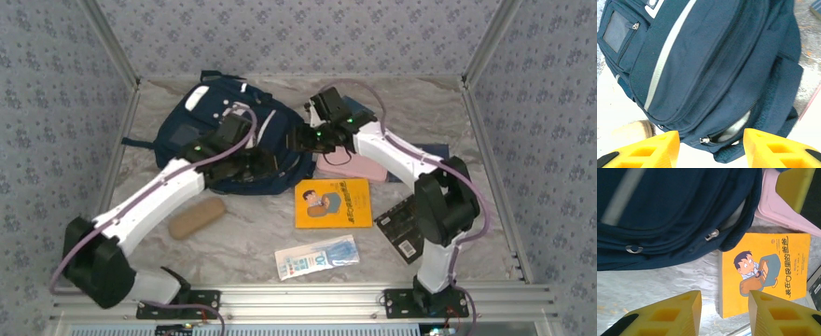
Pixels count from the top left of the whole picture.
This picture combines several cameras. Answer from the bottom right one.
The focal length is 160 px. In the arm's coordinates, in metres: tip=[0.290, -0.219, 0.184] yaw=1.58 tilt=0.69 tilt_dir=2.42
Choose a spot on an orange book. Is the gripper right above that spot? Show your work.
Orange book: pixel (768, 267)
Where the gripper would land: (670, 266)
Gap right in the picture ~ 0.180 m
Gap up in the picture ~ -0.012 m
Picture right, in the arm's axes = (cos(yaw), sin(yaw)) = (cos(1.58), sin(1.58)) = (-0.009, 1.000)
Picture up, in the arm's axes = (-sin(yaw), cos(yaw)) = (-1.000, -0.009)
Move = gap right * picture right + gap up * picture up = 0.180 * (-0.009, 1.000) + (-0.012) * (-1.000, -0.009) = (0.010, 0.180) m
Goal = tip + move = (0.290, -0.219) + (0.010, 0.180) = (0.300, -0.039) m
Distance to move = sqrt(0.010**2 + 0.180**2) = 0.180 m
Lined up (within 0.02 m)? 0.180 >= 0.02, so no
